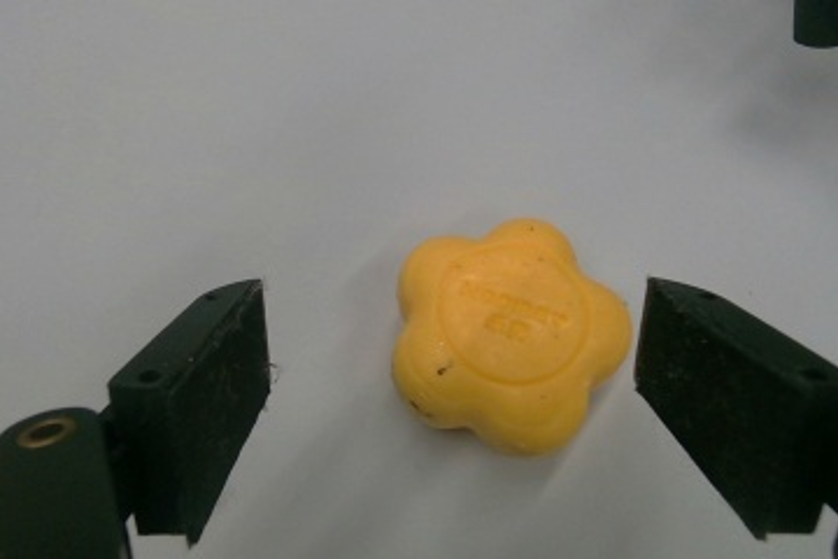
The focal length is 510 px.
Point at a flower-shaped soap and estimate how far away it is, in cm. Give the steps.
Location: (515, 336)
Edges: (402, 292), (614, 370)
Apparent span = √((614 - 402)² + (370 - 292)²) = 226 px
True span ≈ 5.8 cm
Distance = focal length × true span / apparent span = 510 × 5.8 / 226 = 13.1 cm
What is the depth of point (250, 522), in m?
0.14
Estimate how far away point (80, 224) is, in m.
0.18
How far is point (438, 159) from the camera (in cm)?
19.2
